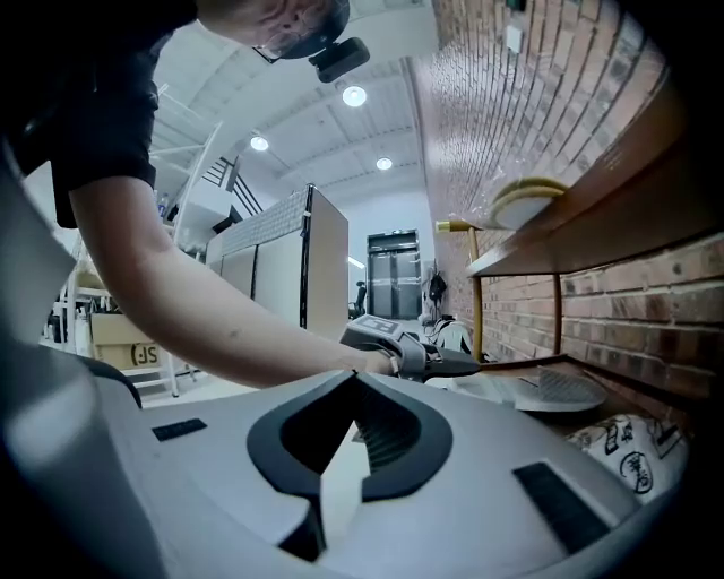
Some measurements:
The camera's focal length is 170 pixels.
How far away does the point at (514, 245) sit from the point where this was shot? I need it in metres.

0.151 metres

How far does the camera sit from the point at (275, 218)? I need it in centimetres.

184.9 centimetres

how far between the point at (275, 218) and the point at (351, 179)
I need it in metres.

6.336 metres

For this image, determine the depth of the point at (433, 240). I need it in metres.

5.207 metres

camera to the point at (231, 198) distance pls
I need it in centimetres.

319.7 centimetres

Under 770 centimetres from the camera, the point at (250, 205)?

yes

